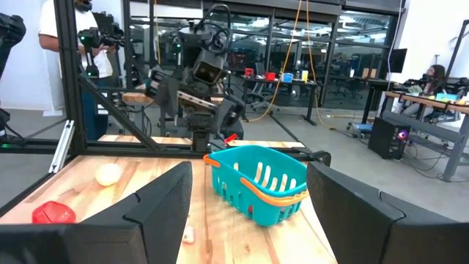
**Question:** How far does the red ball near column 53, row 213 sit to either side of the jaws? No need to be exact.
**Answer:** Left: 31 cm

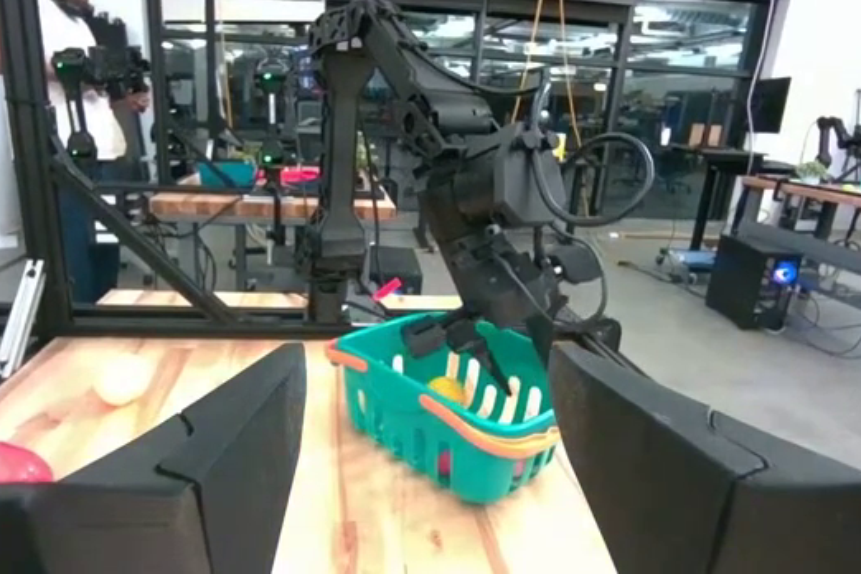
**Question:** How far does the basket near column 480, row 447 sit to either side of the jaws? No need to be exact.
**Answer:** Right: 6 cm

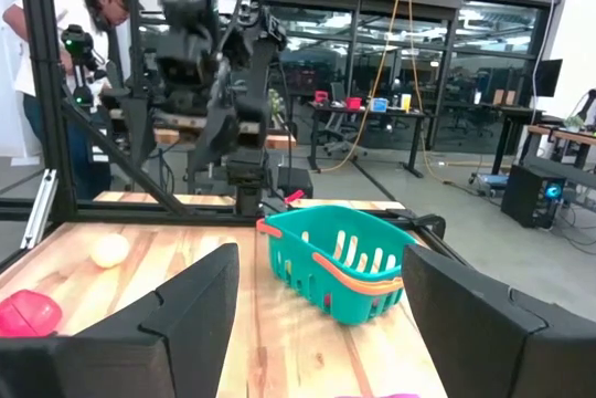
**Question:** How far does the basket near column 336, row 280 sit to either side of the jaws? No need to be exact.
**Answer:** Right: 4 cm

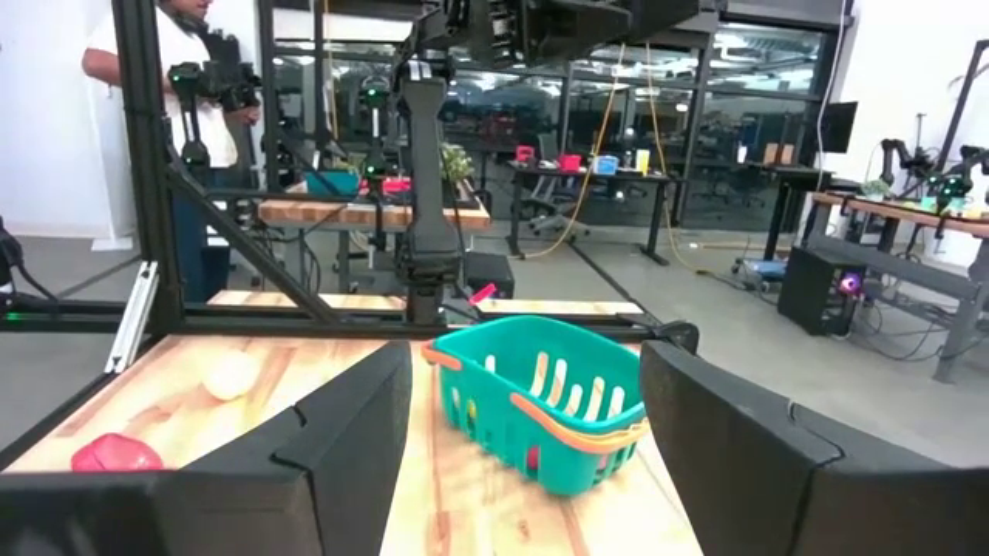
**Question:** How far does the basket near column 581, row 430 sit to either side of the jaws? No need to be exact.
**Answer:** Right: 6 cm

